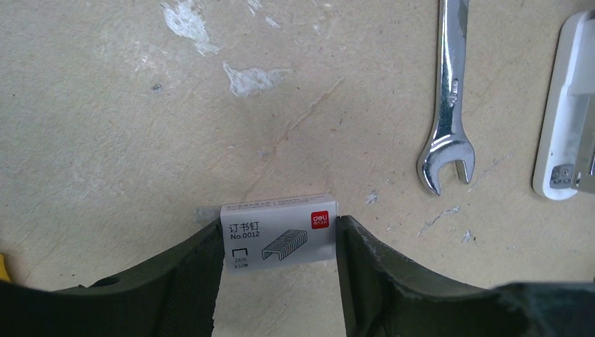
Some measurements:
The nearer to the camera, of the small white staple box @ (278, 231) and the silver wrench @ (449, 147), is the small white staple box.
